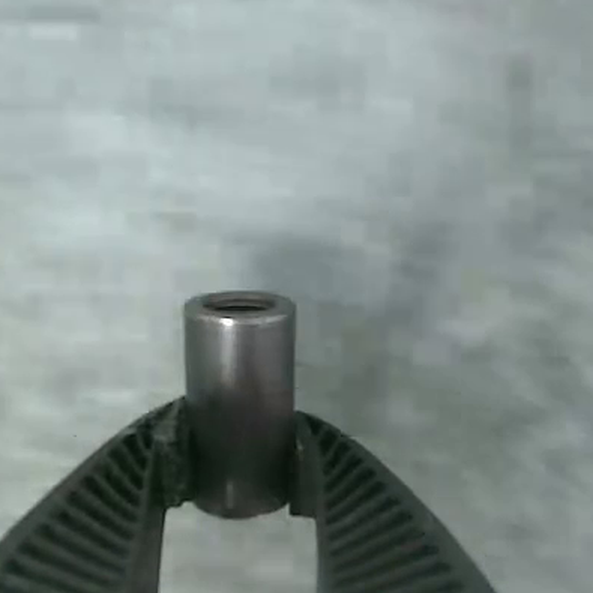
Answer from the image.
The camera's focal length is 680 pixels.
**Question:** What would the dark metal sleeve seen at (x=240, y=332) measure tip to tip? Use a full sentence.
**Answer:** The object referred to as the dark metal sleeve seen at (x=240, y=332) is roughly 3.7 centimetres long.

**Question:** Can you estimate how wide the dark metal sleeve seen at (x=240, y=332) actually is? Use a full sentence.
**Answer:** The true width of the dark metal sleeve seen at (x=240, y=332) is 1.8 centimetres.

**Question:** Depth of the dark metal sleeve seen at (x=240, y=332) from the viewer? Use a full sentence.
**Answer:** The dark metal sleeve seen at (x=240, y=332) appears at a camera distance of 10.7 centimetres.

